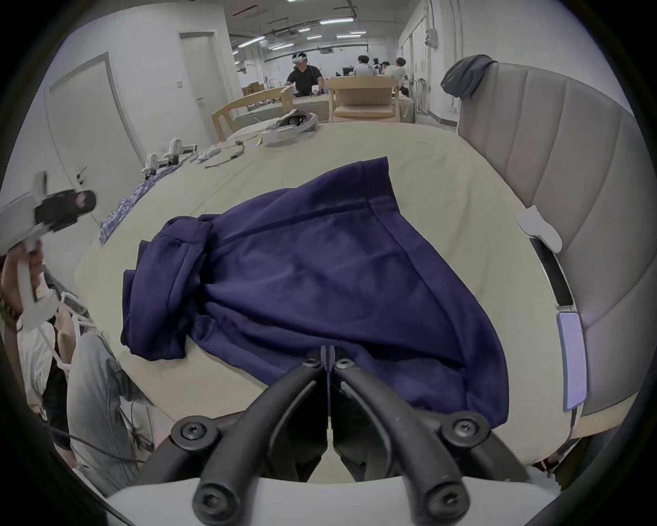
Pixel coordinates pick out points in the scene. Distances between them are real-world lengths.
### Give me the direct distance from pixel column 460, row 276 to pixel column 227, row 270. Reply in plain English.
The distance of pixel column 460, row 276 from pixel column 227, row 270 is about 33.5 cm.

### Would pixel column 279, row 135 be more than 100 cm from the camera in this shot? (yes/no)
no

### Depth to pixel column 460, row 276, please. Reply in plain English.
Pixel column 460, row 276 sits 23.1 cm from the camera.

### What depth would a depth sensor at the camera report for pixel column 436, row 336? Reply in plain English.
The depth of pixel column 436, row 336 is 18.1 cm.

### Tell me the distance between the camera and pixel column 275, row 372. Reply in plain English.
The camera is separated from pixel column 275, row 372 by 17.8 cm.

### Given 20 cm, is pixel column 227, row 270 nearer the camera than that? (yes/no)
no

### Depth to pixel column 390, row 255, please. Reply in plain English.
The distance between the lens and pixel column 390, row 255 is 25.0 cm.

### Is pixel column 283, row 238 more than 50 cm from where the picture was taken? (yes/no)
no

